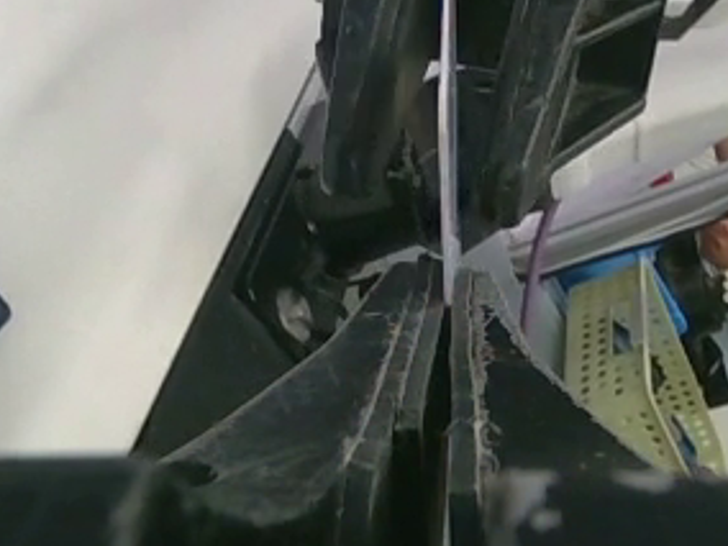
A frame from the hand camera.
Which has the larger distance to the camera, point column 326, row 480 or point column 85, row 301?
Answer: point column 85, row 301
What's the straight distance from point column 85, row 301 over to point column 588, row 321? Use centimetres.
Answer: 61.8
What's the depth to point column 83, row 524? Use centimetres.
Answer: 3.4
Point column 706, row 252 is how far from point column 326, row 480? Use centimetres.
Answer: 156.2
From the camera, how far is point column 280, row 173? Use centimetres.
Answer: 56.7
